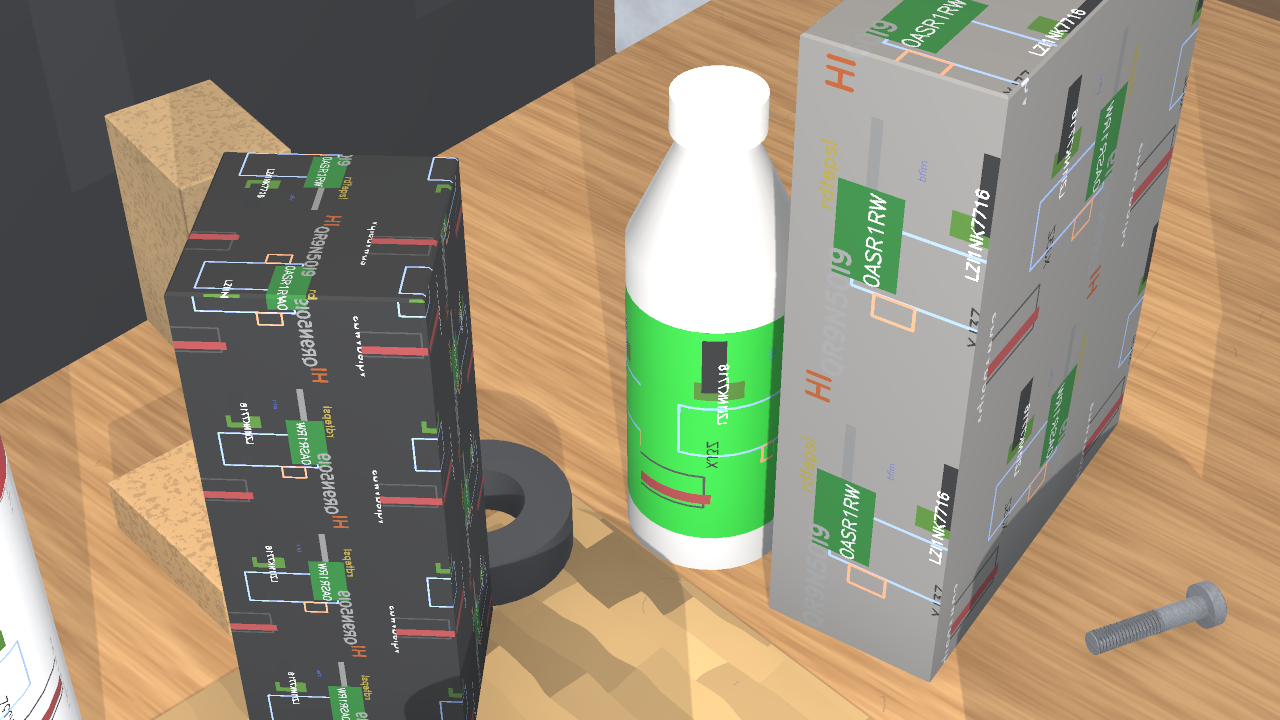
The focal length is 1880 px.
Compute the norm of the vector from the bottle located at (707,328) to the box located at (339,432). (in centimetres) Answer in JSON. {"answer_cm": 13.4}
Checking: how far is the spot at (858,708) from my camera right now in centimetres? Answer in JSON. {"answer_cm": 59.3}
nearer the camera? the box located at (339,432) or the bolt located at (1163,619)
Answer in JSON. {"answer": "box"}
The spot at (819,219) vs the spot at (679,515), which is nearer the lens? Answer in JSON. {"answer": "spot at (819,219)"}
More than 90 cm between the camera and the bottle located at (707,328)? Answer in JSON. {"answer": false}
